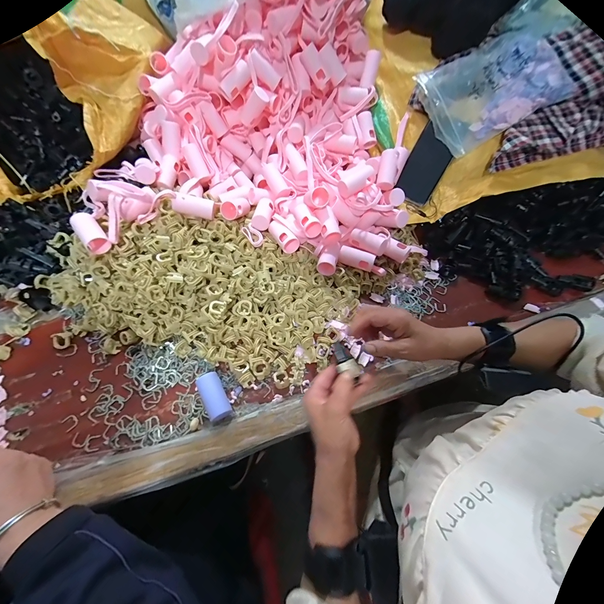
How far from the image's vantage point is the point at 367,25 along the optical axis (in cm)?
60.5

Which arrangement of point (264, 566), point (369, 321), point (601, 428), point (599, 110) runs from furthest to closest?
point (264, 566) > point (599, 110) > point (369, 321) > point (601, 428)

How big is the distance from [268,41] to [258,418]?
65.6 cm

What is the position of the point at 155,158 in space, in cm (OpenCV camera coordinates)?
(-29.0, -28.4, 52.3)

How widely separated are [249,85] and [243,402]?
0.561 meters

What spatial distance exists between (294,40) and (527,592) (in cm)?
77.2

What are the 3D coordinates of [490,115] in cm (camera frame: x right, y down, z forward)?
(33.2, -32.9, 46.6)

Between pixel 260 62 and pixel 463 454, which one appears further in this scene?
pixel 260 62

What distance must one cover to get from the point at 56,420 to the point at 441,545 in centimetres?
47.9

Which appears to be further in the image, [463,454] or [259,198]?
[259,198]

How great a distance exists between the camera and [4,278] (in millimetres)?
428

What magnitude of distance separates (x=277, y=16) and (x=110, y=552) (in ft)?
2.565

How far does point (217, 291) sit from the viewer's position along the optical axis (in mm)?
423

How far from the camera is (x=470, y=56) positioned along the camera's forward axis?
18.20 inches

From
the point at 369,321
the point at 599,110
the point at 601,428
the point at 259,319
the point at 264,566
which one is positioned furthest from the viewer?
the point at 264,566

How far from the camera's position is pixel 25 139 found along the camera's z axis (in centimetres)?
51.6

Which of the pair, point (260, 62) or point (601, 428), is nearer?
point (601, 428)

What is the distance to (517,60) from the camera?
423 mm

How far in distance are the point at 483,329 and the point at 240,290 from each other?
34.9 centimetres

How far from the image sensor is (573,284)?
1.551ft

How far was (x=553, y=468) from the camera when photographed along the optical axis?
8.08 inches

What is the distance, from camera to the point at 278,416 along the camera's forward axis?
372 millimetres

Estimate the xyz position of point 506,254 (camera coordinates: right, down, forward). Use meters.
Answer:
(0.381, -0.089, 0.493)
